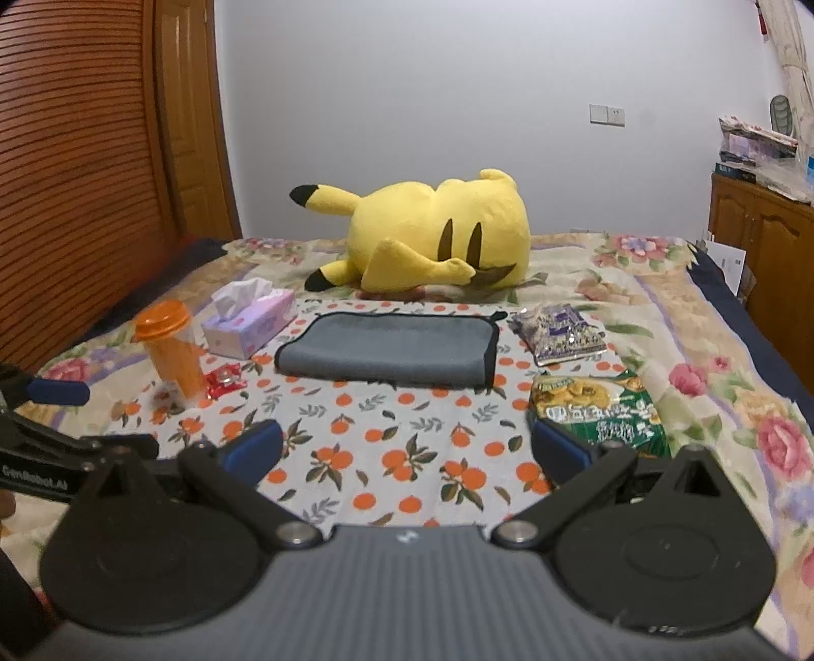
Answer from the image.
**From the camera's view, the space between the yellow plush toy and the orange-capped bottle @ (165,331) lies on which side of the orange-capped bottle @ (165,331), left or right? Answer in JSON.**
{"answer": "right"}

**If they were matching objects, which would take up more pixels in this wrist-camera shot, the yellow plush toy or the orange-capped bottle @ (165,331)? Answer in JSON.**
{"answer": "the orange-capped bottle"}

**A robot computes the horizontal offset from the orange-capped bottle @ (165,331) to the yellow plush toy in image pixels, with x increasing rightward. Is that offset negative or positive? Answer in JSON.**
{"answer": "positive"}

